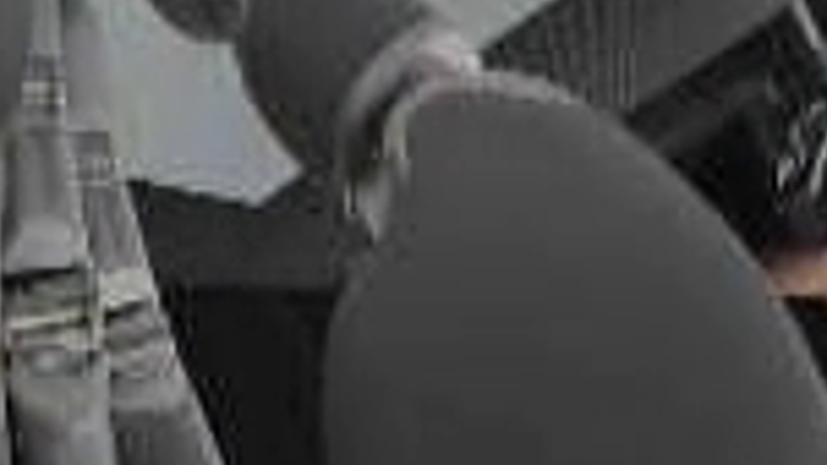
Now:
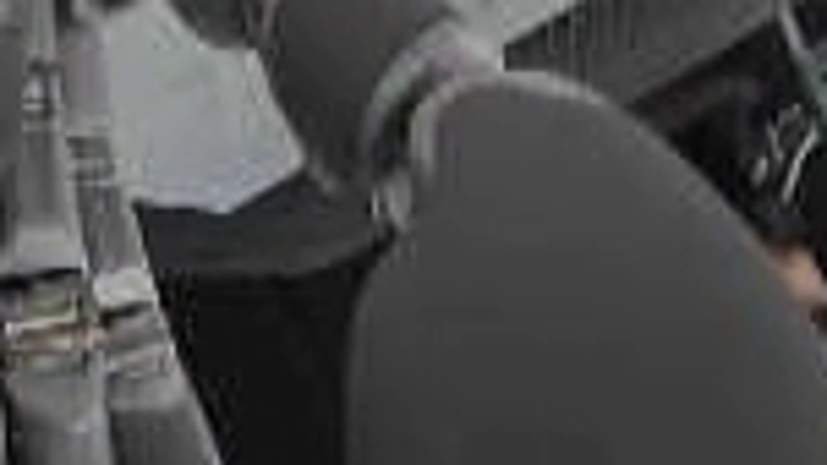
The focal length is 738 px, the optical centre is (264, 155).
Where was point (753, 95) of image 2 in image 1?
[773, 93]
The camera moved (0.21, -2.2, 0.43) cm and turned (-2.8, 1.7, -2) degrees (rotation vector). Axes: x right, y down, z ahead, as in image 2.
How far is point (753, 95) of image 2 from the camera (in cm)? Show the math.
Same point in image 1: (773, 93)
Lens distortion: too large to triangulate
Depth: about 126.3 cm
